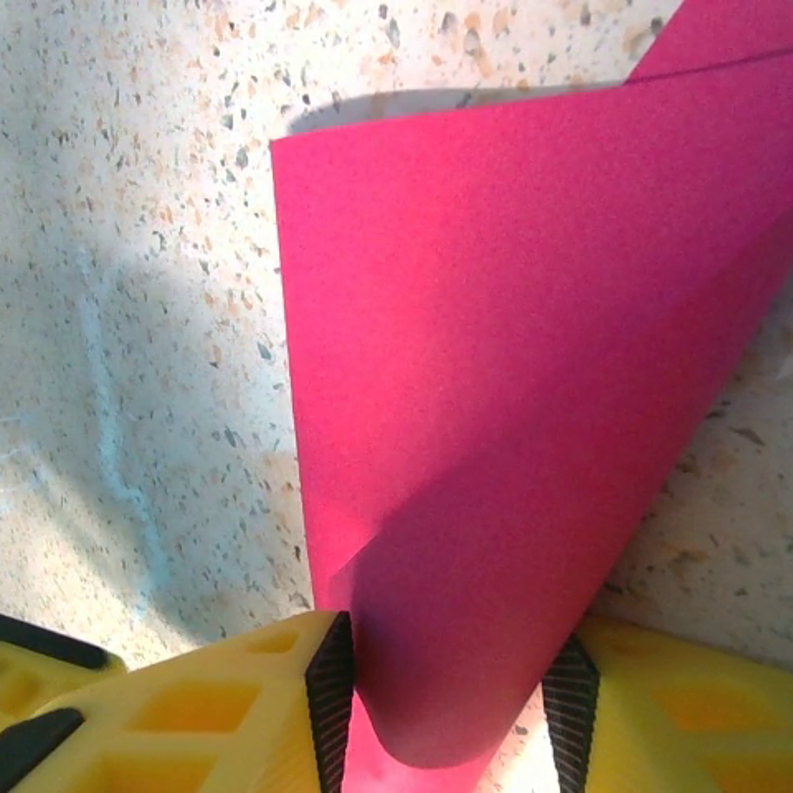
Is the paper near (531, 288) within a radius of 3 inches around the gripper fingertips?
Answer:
Yes
